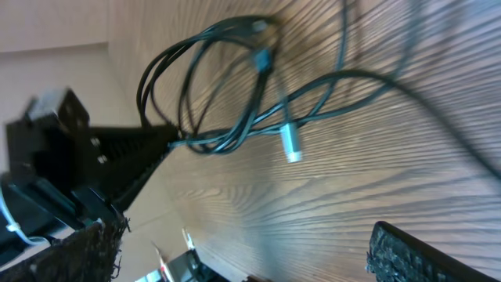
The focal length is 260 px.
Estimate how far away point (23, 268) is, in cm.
5.8
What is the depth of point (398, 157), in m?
0.186
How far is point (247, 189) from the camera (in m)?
0.400
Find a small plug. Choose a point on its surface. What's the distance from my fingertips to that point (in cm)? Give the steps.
Where the fingertips would meet: pixel (247, 232), depth ~ 9.5 cm
Small plug: pixel (290, 135), depth ~ 26.4 cm
Ahead = object depth - fingertip depth = 26.4 - 9.5 = 16.9 cm
Right of the fingertips ~ 4.3 cm
Down from the fingertips ~ -3.9 cm
Distance = sqrt(ahead**2 + right**2 + down**2) = sqrt(16.9**2 + 4.3**2 + (-3.9)**2) = 17.9 cm
